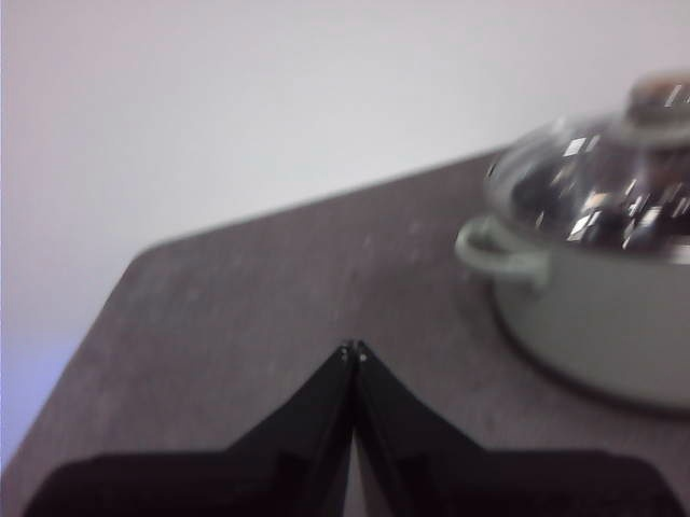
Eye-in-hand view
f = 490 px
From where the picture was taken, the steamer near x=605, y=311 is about 0.29 metres away.
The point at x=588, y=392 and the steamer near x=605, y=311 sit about 0.09 metres from each other.
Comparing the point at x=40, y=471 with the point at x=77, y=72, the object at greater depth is the point at x=77, y=72.
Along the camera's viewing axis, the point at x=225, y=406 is 0.44 metres out.
